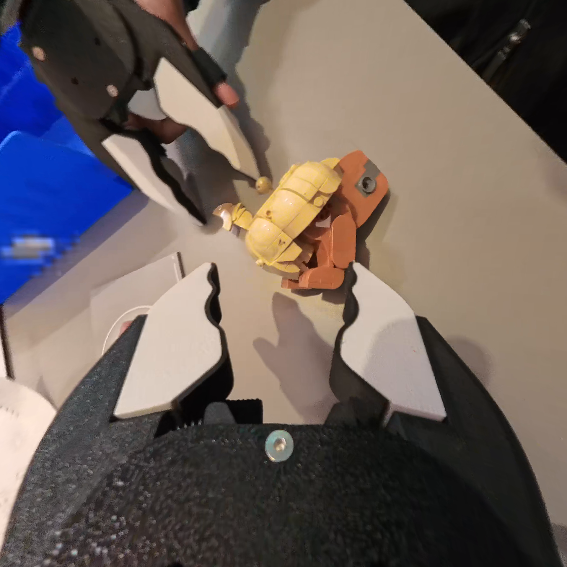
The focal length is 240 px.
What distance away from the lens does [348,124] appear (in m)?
0.203

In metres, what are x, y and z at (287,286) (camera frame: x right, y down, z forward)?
(0.003, 0.002, 0.174)

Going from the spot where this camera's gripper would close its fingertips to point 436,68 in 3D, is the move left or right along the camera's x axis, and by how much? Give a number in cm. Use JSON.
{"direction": "right", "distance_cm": 12.1}

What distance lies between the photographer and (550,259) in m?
0.151

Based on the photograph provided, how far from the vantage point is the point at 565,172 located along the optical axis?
0.154 metres

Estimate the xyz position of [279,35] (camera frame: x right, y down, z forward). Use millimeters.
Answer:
(-4, -246, 236)

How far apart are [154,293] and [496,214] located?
0.968 ft

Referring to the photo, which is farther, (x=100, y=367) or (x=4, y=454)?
(x=4, y=454)

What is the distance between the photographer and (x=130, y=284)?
255 mm

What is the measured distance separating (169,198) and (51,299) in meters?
0.226

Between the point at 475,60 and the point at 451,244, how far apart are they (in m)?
0.148

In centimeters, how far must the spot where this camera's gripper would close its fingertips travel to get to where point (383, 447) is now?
10.6

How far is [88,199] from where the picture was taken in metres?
0.253

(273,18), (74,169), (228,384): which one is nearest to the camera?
(228,384)

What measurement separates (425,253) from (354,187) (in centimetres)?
7.1

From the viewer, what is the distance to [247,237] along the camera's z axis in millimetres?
148

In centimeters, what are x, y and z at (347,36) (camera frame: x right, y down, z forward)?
(5.7, -22.1, 21.3)

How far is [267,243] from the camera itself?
0.138 metres

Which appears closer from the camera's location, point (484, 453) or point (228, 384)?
point (484, 453)

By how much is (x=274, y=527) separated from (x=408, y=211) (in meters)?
0.196

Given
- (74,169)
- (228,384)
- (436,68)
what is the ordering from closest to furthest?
(228,384), (436,68), (74,169)

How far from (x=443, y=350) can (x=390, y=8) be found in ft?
0.950

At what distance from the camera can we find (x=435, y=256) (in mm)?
171

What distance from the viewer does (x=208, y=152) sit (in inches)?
9.71

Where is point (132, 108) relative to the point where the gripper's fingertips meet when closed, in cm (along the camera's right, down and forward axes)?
(-11.8, -12.7, 4.4)

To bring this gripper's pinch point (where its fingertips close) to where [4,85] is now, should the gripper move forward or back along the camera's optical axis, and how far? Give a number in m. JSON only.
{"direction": "forward", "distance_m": 0.143}

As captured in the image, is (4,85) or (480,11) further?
(4,85)
